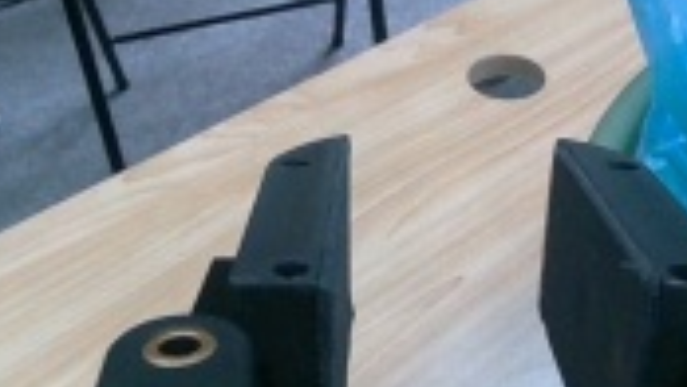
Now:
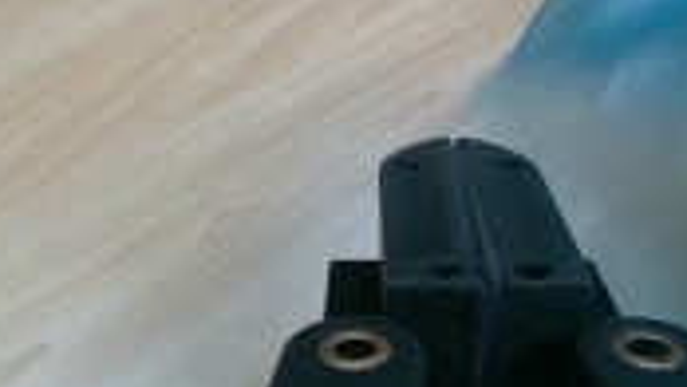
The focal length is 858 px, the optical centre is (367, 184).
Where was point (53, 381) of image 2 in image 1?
out of view
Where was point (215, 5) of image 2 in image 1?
hidden
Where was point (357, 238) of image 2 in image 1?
out of view
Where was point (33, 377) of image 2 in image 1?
out of view
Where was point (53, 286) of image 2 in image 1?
out of view
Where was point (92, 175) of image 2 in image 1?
hidden
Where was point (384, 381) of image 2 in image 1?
on the gripper
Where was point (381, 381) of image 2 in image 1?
on the gripper
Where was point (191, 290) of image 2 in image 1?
out of view
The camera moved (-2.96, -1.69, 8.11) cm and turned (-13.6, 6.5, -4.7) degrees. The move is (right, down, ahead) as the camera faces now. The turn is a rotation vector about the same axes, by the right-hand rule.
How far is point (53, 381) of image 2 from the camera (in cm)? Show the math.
Match in image 1: out of view, so can't triangulate
Estimated depth: about 26.9 cm
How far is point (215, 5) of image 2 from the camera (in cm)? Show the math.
Match in image 1: hidden, so can't triangulate
Estimated depth: about 36.5 cm
